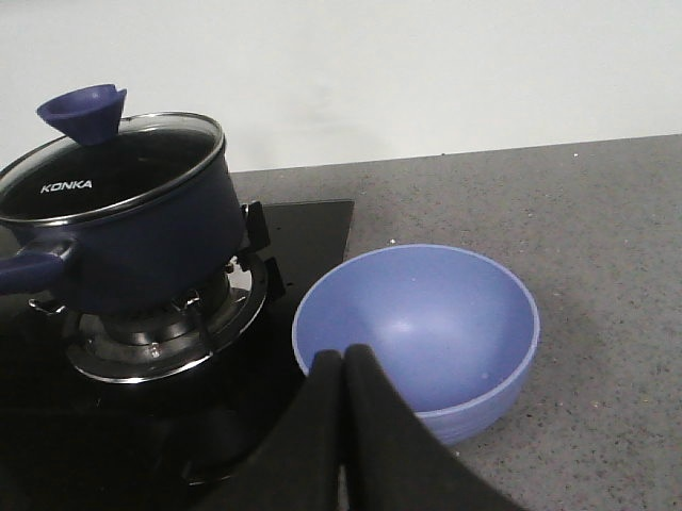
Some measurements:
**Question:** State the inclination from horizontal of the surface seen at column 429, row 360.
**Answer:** 14°

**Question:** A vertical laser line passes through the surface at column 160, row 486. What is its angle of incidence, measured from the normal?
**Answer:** 2°

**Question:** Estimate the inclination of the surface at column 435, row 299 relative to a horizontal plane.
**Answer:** 60°

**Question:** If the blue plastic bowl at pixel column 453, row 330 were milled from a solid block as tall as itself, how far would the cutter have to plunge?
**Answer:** 66mm

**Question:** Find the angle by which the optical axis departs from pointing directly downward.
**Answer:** 54°

